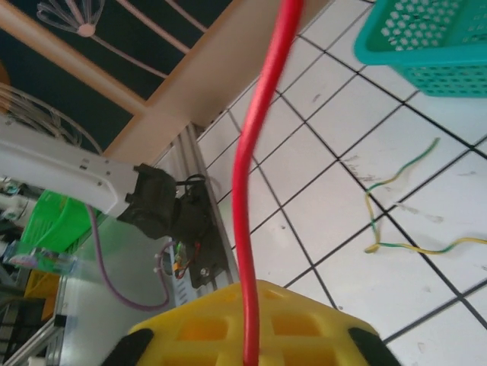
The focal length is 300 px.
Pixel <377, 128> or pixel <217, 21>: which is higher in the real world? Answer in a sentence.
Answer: It's pixel <217, 21>.
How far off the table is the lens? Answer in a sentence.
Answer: The camera is at 309mm.
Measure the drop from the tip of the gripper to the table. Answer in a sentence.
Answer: The tips are 234mm up.
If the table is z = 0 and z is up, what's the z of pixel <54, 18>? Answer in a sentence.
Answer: Its height is 322mm.
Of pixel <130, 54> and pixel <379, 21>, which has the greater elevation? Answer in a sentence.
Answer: It's pixel <130, 54>.
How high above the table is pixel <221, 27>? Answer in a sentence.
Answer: It's 92mm up.
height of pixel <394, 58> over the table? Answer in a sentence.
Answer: Its height is 106mm.
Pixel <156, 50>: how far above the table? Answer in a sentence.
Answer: Its height is 159mm.
